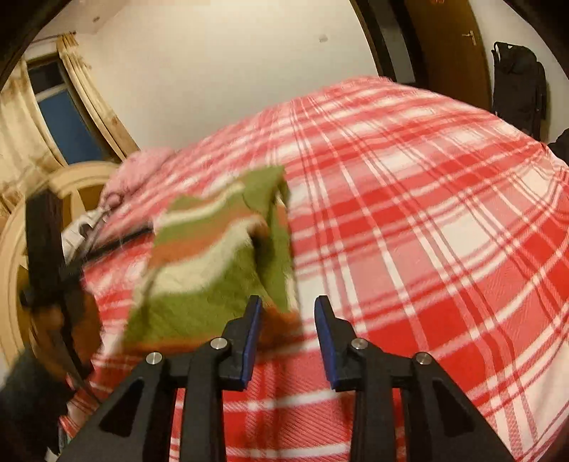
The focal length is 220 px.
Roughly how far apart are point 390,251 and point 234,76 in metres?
2.064

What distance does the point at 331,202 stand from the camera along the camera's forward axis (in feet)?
0.851

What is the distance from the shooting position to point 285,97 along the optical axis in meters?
1.693

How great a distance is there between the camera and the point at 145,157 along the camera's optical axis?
116.0cm

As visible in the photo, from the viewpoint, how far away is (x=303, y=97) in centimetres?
98.6

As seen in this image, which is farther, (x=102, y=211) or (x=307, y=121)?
(x=102, y=211)

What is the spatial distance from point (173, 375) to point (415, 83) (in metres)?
4.263

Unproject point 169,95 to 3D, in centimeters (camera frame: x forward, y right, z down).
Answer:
(140.8, -104.8, -133.3)

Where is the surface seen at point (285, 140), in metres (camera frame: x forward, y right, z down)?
(0.477, -0.003, -0.245)

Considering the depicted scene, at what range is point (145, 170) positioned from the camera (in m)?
1.061

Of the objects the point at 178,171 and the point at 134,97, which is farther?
the point at 134,97

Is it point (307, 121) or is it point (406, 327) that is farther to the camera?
point (307, 121)

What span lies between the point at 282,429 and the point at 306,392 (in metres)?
0.032

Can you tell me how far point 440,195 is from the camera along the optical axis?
0.192 m

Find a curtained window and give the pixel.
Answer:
[60,117]

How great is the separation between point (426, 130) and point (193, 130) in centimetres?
196.2

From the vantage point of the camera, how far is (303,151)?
394 mm

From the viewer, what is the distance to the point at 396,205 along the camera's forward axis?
21.2 cm
